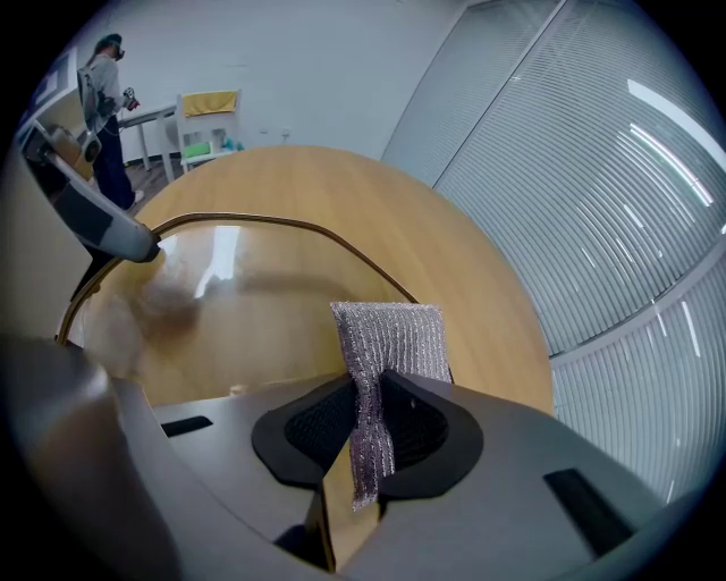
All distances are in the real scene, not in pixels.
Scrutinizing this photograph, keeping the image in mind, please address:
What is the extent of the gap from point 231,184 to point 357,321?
0.33 m

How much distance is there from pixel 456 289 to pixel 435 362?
212mm

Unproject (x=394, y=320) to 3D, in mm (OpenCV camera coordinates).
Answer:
(17, 21, 112)

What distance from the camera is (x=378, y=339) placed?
10.5cm

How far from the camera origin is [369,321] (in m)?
0.11

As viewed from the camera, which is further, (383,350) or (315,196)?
(315,196)

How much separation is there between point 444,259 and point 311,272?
0.848 feet

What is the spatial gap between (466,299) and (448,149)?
1028 millimetres

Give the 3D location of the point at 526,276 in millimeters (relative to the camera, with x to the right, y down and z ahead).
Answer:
(563, -46, 483)

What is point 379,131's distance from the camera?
4.605ft

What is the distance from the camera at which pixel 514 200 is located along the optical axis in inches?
19.91

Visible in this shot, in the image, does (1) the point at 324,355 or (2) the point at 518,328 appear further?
(2) the point at 518,328

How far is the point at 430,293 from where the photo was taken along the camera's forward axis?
0.26 meters

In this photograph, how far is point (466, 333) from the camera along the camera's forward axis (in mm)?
242

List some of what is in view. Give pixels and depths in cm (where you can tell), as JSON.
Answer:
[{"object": "cloth", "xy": [386, 339], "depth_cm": 10.7}, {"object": "glass", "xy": [226, 305]}]

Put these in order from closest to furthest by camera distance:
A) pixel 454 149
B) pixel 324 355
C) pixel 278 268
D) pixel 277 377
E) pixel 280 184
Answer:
pixel 277 377 → pixel 324 355 → pixel 278 268 → pixel 280 184 → pixel 454 149

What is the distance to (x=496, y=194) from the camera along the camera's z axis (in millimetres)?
576

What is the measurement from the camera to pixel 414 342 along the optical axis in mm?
112
